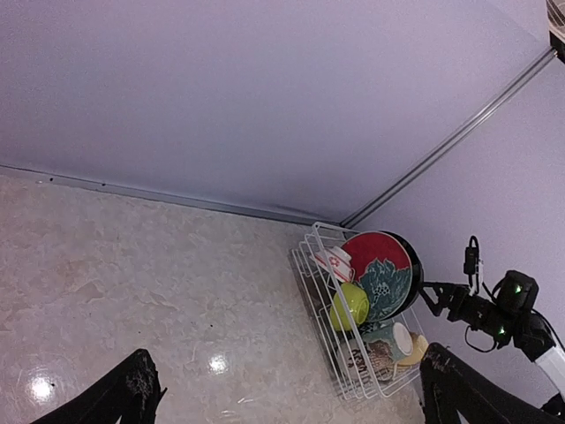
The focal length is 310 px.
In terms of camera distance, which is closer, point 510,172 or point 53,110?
point 53,110

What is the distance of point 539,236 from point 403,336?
0.494 m

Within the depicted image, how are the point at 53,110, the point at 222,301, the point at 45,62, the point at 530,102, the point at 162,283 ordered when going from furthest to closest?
1. the point at 530,102
2. the point at 222,301
3. the point at 162,283
4. the point at 53,110
5. the point at 45,62

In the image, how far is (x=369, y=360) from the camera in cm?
53.8

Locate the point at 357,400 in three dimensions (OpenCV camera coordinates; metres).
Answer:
(0.166, 0.418, 0.595)

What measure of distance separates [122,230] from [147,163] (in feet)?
0.441

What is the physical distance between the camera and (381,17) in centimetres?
43.3

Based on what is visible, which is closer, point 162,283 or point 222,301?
point 162,283

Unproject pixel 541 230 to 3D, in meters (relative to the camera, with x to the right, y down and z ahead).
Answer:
(0.696, 0.049, 0.639)

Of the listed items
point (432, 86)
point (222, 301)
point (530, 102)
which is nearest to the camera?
point (222, 301)

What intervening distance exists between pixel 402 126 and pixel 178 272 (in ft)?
1.997

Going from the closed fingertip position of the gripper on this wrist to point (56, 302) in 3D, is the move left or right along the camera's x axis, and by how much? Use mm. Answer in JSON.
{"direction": "left", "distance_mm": 312}

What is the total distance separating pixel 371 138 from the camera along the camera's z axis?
0.718 metres

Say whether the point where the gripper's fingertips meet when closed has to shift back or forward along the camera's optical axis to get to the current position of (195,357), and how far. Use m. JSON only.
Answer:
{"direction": "forward", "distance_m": 0.342}

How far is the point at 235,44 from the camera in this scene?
40.4cm

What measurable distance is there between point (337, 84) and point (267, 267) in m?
0.405

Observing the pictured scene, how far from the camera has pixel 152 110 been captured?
447 mm

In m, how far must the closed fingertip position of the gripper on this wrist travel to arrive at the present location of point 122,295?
0.411

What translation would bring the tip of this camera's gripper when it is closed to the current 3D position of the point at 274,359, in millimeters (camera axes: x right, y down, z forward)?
(-17, 220, 441)

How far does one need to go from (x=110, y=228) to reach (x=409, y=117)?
0.687m

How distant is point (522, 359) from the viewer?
607 millimetres

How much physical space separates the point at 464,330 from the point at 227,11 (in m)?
0.934

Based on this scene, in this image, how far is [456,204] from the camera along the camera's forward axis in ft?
2.735

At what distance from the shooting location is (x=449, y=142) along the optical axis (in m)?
0.844

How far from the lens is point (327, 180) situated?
2.658ft

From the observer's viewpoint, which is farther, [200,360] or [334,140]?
[334,140]

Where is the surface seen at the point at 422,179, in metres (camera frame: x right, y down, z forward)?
(0.441, -0.105, 0.922)
